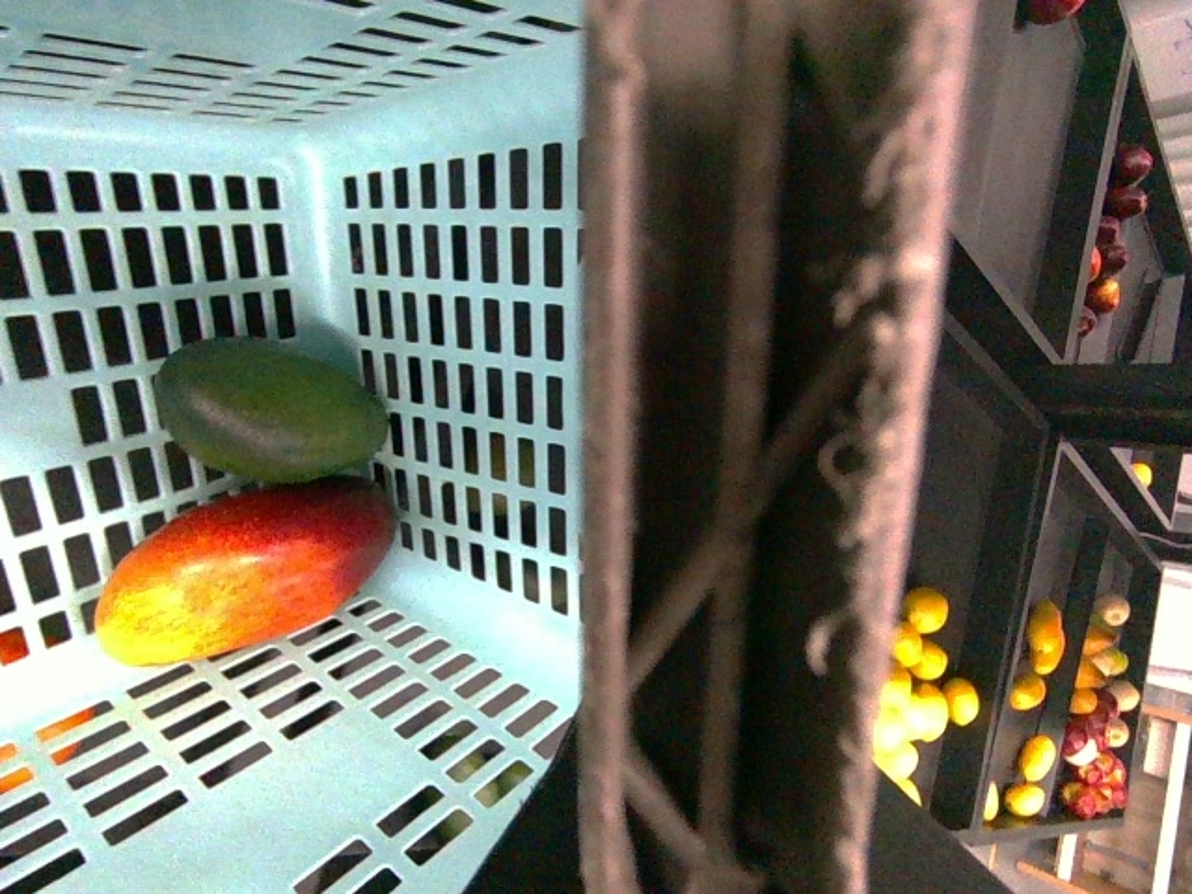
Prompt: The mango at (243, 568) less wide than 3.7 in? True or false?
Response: true

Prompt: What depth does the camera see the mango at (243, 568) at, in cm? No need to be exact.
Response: 26 cm

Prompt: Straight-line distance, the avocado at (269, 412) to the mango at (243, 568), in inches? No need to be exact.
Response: 2 in

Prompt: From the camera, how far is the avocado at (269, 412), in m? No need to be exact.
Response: 0.26 m

